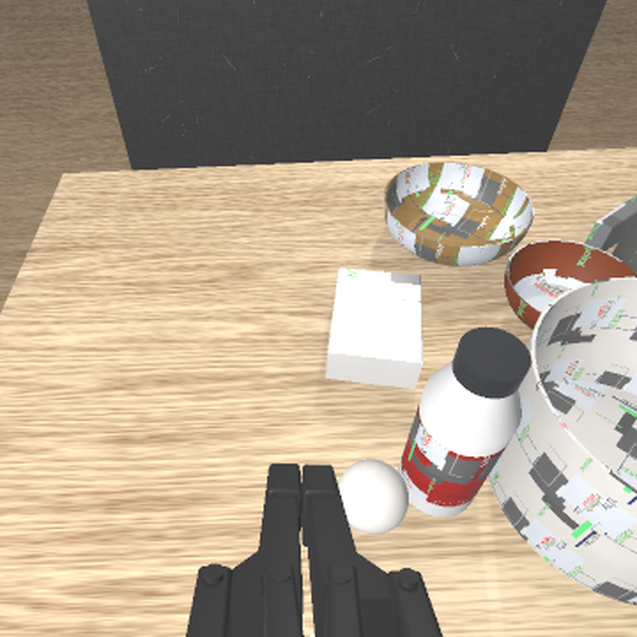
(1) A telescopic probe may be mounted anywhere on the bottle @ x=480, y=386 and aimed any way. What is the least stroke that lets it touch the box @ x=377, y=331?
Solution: About 43 millimetres
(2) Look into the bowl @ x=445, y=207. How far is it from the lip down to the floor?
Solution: About 39 millimetres
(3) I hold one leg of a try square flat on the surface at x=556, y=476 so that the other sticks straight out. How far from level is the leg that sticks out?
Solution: About 2 deg
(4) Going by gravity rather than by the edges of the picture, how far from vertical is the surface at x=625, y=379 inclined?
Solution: About 3 deg
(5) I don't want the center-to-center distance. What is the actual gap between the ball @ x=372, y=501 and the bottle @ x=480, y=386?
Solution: About 4 millimetres
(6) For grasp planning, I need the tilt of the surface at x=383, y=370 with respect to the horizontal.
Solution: About 90 deg
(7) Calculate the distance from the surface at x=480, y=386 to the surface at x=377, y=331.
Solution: About 138 millimetres
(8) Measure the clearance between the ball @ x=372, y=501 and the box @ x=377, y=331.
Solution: About 70 millimetres
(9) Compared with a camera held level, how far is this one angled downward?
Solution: About 48 deg
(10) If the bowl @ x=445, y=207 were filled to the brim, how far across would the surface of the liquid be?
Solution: About 120 millimetres
